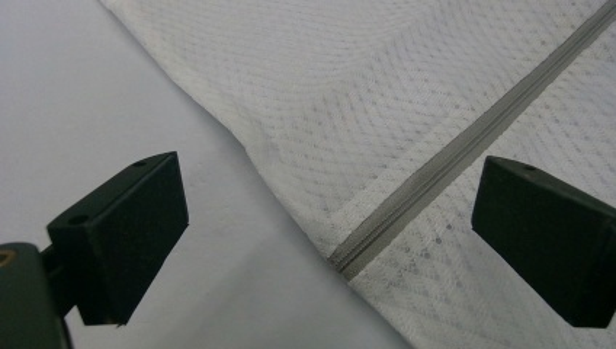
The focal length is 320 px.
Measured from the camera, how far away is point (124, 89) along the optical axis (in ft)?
0.609

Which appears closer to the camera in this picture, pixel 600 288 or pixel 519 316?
pixel 600 288

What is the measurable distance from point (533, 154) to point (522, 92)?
0.118ft

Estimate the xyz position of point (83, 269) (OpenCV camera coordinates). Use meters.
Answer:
(-0.043, 0.018, 0.060)

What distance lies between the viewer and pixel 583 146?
0.143 meters

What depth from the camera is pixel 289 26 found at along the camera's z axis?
0.646 ft

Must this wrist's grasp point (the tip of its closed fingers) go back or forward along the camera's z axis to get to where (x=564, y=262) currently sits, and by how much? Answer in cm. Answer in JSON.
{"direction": "back", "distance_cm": 4.2}

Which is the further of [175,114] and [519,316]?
[175,114]

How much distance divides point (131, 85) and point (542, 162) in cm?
22.1

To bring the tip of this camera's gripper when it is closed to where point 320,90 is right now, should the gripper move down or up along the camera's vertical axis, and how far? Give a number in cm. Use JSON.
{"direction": "up", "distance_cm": 4.7}

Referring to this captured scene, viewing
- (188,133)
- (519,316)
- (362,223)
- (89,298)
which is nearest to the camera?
(89,298)

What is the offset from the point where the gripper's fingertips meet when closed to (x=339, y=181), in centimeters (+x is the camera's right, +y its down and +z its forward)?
(0.4, 0.1, 3.2)

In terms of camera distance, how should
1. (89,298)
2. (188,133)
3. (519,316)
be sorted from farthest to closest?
(188,133), (519,316), (89,298)

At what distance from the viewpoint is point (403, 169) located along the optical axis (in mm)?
143

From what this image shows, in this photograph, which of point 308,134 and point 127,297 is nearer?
point 127,297

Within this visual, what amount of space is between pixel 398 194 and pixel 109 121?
16.0cm

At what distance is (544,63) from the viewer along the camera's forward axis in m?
0.165

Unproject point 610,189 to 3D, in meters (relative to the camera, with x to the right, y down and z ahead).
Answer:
(0.127, 0.006, 0.132)

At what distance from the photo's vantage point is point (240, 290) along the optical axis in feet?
0.419

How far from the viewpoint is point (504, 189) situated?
0.084 metres

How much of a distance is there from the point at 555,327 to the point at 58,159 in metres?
0.225

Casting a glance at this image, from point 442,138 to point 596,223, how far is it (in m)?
0.091

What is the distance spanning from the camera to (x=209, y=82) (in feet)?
0.590

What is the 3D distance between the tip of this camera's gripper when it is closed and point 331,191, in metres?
0.031

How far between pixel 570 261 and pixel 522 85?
0.406ft

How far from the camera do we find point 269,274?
12.9 cm

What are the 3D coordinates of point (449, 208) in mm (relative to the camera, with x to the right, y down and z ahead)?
(59, 14, 132)
